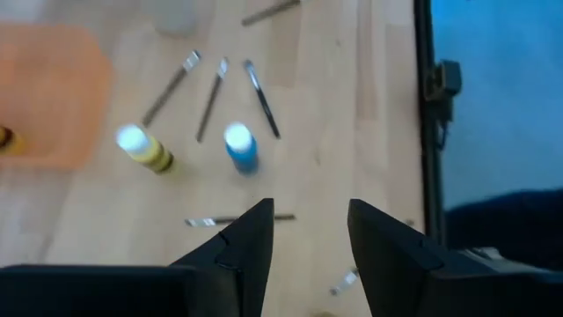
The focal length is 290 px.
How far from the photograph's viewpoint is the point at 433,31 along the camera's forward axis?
0.467 meters

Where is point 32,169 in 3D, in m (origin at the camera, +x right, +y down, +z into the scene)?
(-0.341, 0.011, 0.382)

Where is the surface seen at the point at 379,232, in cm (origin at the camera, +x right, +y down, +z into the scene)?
(2.6, 2.0, 7.8)

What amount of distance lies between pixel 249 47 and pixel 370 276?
429 mm

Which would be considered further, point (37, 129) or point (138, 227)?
point (37, 129)

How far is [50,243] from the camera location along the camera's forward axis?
0.356m

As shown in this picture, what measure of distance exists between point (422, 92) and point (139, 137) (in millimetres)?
396

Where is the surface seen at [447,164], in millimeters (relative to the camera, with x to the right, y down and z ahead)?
(235, 4, 407)

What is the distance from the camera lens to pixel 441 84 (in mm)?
382

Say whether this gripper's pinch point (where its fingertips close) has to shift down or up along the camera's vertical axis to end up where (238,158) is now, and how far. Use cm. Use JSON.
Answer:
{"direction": "up", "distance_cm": 2.2}

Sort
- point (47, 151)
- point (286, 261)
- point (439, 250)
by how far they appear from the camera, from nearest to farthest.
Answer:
point (439, 250) < point (286, 261) < point (47, 151)

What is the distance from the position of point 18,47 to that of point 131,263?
0.384 metres

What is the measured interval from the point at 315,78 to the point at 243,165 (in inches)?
7.25

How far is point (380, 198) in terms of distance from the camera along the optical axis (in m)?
0.384

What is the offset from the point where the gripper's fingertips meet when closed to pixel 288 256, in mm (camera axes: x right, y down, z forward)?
(-5, 101, 250)

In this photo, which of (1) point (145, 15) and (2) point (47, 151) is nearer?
(2) point (47, 151)

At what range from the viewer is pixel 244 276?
6.2 cm

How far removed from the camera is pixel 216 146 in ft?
1.309

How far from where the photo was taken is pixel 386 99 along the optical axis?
1.405ft

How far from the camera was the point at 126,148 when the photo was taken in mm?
292

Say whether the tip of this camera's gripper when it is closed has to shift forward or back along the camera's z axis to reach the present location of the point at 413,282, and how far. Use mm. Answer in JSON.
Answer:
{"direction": "back", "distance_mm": 48}

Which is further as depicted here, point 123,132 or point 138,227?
point 138,227

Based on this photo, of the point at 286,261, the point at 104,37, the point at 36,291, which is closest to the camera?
the point at 36,291

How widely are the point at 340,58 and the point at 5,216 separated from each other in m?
0.511

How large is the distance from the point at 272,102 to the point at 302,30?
139 mm

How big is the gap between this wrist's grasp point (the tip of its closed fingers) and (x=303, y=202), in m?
0.273

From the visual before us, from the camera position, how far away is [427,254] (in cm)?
6.4
